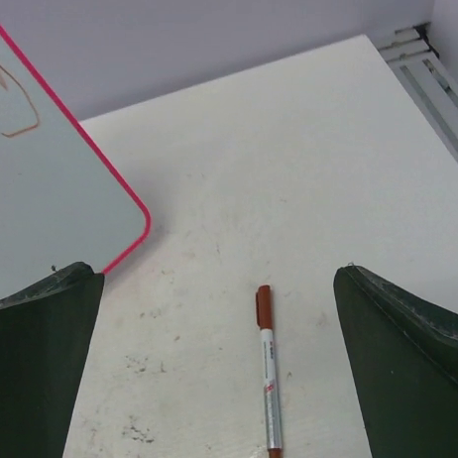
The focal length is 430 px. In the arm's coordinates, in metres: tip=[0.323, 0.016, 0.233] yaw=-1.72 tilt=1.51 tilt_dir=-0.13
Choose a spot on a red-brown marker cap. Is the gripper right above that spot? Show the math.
Red-brown marker cap: pixel (264, 291)
Going straight down, the gripper lands at: (291, 417)
Error right in the image: about -0.015 m
Error up in the image: about 0.106 m
Image right, in the arm's axes = (cos(yaw), sin(yaw)) = (cos(-1.72), sin(-1.72)) = (-0.149, -0.989)
Image up, in the arm's axes = (-sin(yaw), cos(yaw)) = (0.989, -0.149)
Move = error right * image right + error up * image up = -0.015 * (-0.149, -0.989) + 0.106 * (0.989, -0.149) = (0.107, -0.001) m
New position = tip + move = (0.323, 0.016) + (0.107, -0.001) = (0.430, 0.015) m
Length of the move = sqrt(0.107^2 + (-0.001)^2) = 0.107 m
Lined up (within 0.02 m)? 0.107 >= 0.02, so no
